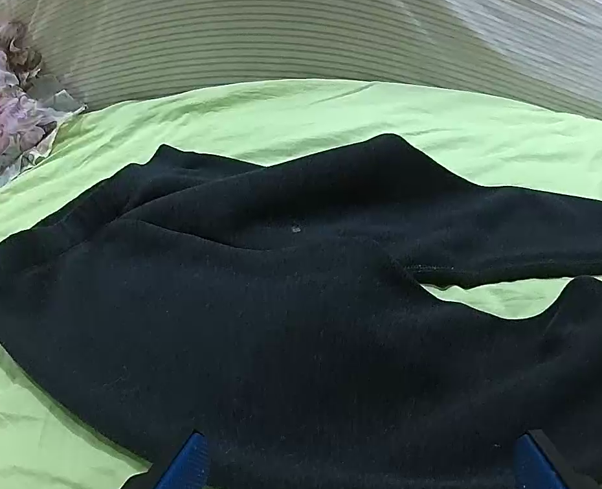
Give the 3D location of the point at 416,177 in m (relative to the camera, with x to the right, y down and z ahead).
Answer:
(0.088, -0.054, 0.300)

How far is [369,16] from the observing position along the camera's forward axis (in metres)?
0.434

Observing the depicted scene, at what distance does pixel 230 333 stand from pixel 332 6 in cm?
41.4

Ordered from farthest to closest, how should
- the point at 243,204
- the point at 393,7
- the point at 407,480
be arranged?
the point at 393,7 → the point at 243,204 → the point at 407,480

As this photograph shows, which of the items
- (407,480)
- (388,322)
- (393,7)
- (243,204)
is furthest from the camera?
(393,7)

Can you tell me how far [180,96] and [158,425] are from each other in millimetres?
418

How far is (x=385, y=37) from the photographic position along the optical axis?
452 mm

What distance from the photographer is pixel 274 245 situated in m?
0.261

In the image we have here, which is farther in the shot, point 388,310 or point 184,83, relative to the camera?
point 184,83

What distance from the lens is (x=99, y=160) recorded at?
402 millimetres

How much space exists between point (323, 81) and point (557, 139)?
303mm

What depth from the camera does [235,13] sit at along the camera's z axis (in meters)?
0.437

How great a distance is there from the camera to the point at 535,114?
469 mm

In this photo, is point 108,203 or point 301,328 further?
point 108,203

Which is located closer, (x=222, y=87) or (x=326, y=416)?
(x=326, y=416)

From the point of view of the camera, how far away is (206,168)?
13.74 inches

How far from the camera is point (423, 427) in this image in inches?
6.14

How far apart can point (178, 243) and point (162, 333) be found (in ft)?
0.223

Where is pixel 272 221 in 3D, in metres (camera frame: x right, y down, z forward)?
(-0.020, -0.016, 0.279)

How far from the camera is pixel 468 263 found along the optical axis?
25.0 centimetres

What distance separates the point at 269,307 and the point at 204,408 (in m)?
0.061

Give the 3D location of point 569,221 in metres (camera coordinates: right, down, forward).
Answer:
(0.218, -0.028, 0.276)

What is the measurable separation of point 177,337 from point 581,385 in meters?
0.211
